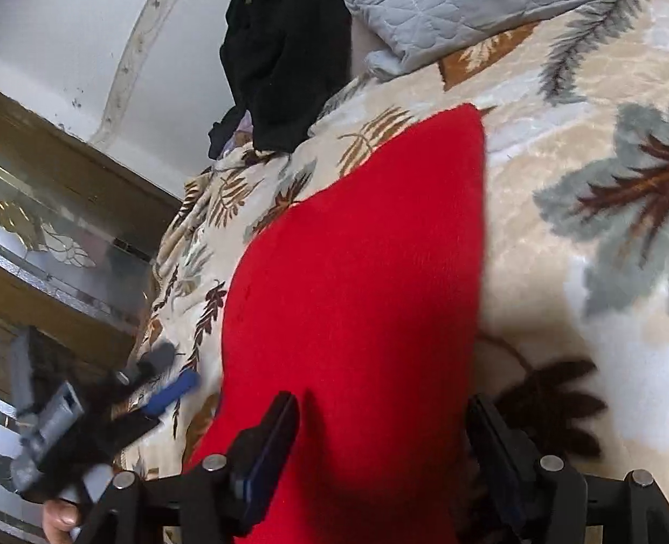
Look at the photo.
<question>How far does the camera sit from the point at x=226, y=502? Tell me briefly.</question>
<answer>Somewhere near 6.5 cm.</answer>
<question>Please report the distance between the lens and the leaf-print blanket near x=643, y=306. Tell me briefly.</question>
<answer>Looks like 9.0 cm.</answer>
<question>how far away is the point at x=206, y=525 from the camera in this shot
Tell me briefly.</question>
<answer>Around 5.1 cm.</answer>
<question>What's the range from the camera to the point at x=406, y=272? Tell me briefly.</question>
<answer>It's about 14.7 cm away.</answer>
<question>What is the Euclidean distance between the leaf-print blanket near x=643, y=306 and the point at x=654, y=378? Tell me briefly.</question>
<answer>Roughly 3.1 cm in a straight line.</answer>
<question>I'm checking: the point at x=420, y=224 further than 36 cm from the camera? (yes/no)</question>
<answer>no</answer>
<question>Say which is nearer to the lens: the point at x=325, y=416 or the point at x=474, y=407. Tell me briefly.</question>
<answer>It looks like the point at x=474, y=407 is nearer.</answer>
